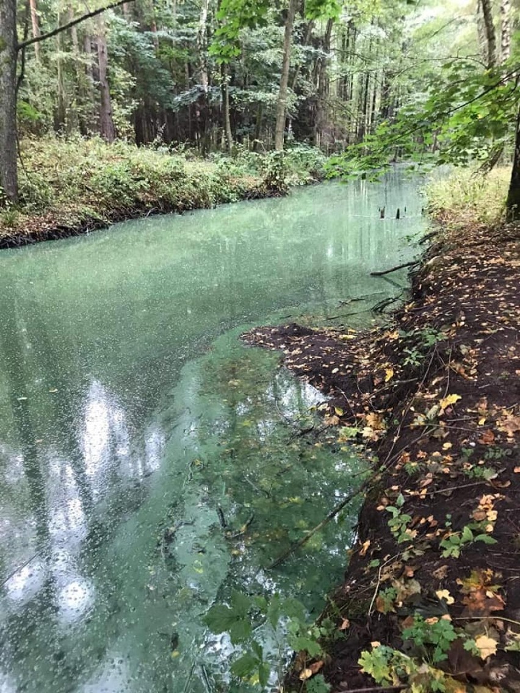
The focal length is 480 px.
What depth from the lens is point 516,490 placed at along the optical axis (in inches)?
82.6

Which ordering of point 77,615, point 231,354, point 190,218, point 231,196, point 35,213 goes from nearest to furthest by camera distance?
point 77,615 < point 231,354 < point 35,213 < point 190,218 < point 231,196

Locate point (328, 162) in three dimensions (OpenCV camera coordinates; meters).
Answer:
(0.74, -1.97, 5.10)

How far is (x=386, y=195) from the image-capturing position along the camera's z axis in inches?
724

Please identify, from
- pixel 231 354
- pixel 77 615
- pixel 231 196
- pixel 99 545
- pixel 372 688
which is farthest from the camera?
pixel 231 196

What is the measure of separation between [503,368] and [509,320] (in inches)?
33.0

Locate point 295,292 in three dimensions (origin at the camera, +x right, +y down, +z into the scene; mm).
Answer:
(548, -828, 7285)

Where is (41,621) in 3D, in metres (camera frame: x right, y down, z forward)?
(-1.04, 1.31, 2.25)

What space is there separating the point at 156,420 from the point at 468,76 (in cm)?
455

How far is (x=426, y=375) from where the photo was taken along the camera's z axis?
11.6 ft

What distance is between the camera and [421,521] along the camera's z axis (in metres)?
2.18

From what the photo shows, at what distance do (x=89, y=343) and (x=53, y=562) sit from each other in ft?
10.9

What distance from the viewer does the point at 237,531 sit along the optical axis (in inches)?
109

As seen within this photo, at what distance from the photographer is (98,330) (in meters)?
5.95

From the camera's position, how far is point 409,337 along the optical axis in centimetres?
427

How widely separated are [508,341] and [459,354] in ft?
1.26

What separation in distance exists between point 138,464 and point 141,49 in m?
23.2

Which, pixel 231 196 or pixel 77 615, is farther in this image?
pixel 231 196

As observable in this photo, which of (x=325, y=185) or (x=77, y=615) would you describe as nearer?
(x=77, y=615)

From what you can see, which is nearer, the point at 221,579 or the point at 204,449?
the point at 221,579

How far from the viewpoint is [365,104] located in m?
35.1

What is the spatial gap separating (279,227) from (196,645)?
11.6m

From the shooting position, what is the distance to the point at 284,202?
1703 centimetres
